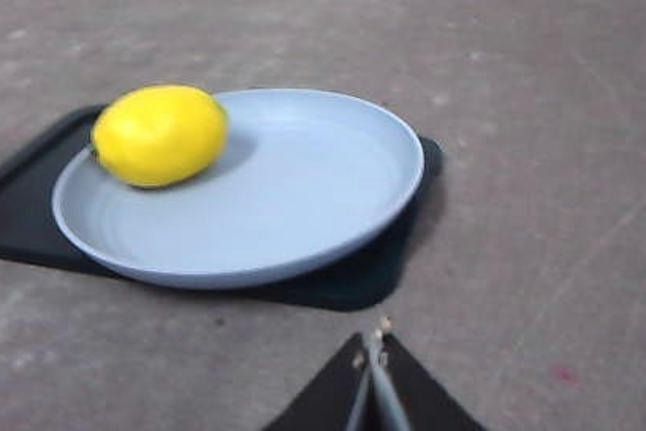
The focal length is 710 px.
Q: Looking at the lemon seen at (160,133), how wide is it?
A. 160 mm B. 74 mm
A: B
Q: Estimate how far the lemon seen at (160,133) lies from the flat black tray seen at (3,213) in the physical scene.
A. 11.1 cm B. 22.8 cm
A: A
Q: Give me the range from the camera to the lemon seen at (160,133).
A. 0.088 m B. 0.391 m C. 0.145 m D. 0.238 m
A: B
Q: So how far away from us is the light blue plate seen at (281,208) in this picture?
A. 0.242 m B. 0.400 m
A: B
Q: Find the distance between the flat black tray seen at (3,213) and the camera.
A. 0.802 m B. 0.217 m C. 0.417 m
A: C
